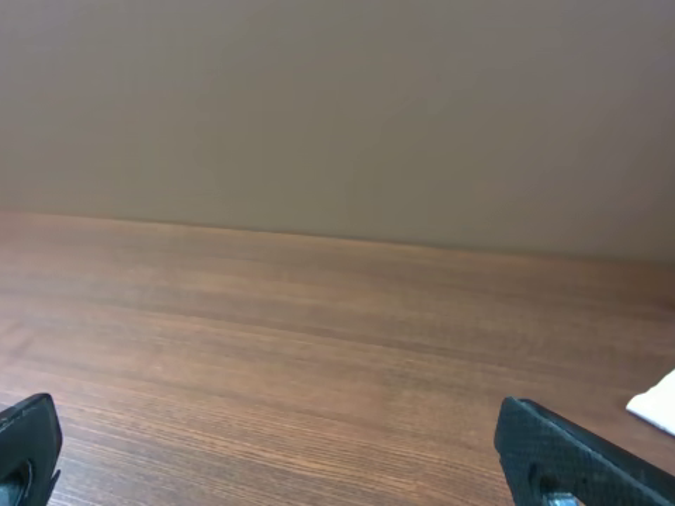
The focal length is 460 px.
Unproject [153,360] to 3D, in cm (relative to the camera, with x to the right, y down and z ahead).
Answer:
(-16.5, 9.6, 39.3)

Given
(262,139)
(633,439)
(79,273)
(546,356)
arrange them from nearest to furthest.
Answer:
(633,439) < (546,356) < (79,273) < (262,139)

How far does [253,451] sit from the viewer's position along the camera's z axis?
0.31 meters

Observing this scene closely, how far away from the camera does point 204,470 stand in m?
0.30

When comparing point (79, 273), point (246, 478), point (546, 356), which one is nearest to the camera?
point (246, 478)

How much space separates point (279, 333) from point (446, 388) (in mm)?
158

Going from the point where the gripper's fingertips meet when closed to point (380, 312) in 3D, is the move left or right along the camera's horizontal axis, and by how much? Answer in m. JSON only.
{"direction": "right", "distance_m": 0.053}

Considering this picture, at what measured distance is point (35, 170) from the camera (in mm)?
687

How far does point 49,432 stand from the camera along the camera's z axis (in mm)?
85

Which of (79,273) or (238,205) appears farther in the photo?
(238,205)

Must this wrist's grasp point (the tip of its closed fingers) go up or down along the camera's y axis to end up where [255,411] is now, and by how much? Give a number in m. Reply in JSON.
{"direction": "down", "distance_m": 0.087}

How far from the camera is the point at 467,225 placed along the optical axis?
60.8cm

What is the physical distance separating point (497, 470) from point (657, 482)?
27.7cm

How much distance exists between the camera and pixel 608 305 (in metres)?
0.50

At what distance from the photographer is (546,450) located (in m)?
0.08

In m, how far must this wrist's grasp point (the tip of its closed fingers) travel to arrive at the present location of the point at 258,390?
0.29

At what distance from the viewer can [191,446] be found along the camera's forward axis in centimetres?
31.3

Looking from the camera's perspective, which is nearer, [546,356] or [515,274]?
[546,356]

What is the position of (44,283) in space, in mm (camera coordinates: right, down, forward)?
(-352, 37, 512)

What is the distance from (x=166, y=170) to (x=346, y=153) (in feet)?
0.88

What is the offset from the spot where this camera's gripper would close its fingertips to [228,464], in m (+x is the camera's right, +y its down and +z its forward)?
(-0.063, 0.108, 0.207)

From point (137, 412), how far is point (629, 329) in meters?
0.45

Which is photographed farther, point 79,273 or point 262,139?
point 262,139

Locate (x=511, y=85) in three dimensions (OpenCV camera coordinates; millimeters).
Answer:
(190, -186, 525)

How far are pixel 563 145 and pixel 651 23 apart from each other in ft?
0.44

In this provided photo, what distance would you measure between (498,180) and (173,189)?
0.45 m

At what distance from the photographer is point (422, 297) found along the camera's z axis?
1.664 ft
